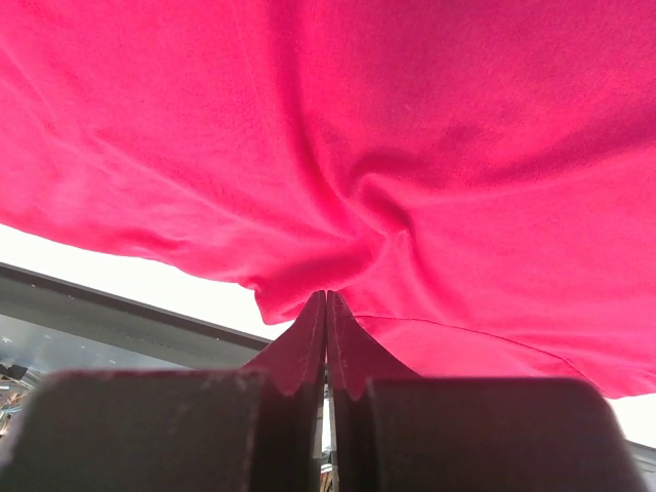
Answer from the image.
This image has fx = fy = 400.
> The spot at column 226, row 155 is how far from the camera?
18.1 centimetres.
> Is the spot at column 91, row 182 nearer the camera than the spot at column 548, row 80, or is it the reverse?
The spot at column 548, row 80.
> distance from camera to the spot at column 439, row 271?
21.5 centimetres.
> depth from camera for the spot at column 163, row 252
25.8 centimetres.
> How much distance separates the camera from the spot at column 292, row 255?
23.7 centimetres.
> How far apart, point to point, are the spot at column 439, row 271 and the spot at column 395, row 150?
8.4 centimetres.
